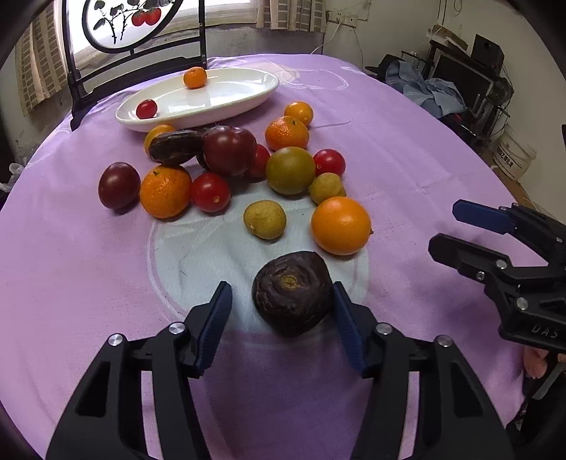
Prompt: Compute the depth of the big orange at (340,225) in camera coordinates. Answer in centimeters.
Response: about 12.3 centimeters

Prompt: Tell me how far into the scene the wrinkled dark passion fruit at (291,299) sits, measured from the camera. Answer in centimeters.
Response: about 9.8 centimeters

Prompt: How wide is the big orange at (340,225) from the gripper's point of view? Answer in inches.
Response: about 1.5 inches

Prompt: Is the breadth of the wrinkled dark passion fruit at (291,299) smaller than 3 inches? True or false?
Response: true

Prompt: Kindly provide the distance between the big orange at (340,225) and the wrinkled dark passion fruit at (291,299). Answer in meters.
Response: about 0.052 meters

